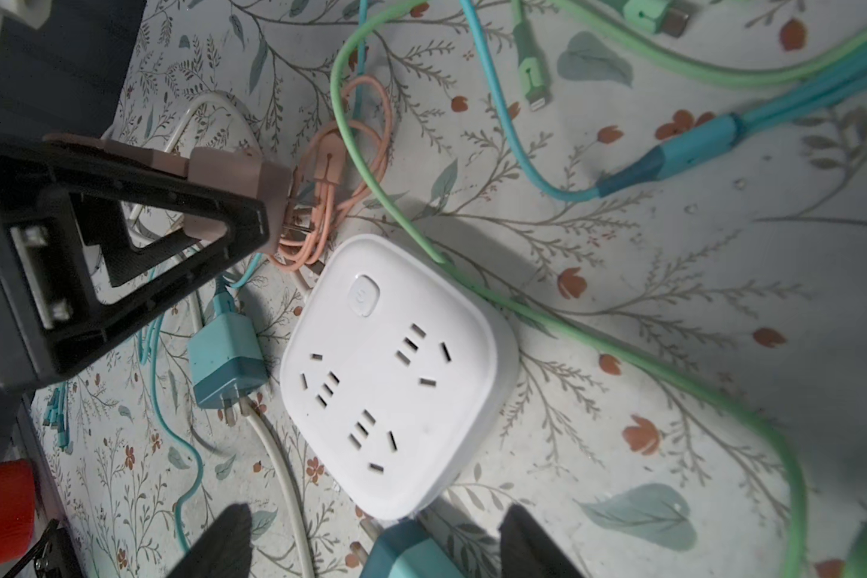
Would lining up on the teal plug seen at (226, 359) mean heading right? No
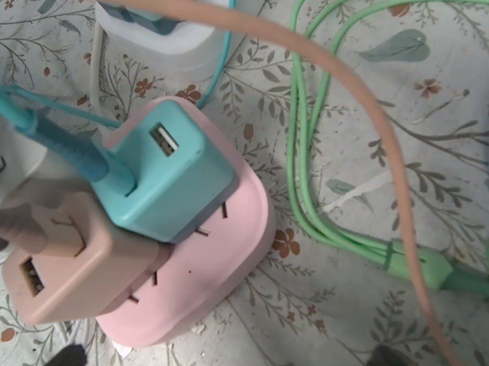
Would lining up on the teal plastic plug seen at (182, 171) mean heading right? No
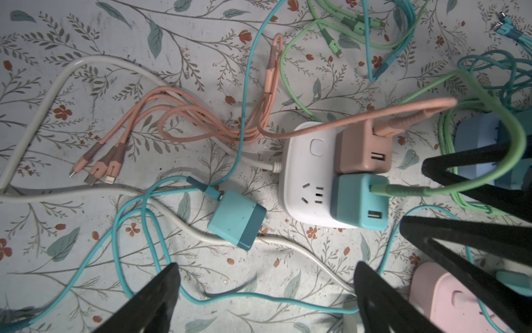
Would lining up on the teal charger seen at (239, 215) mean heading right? No
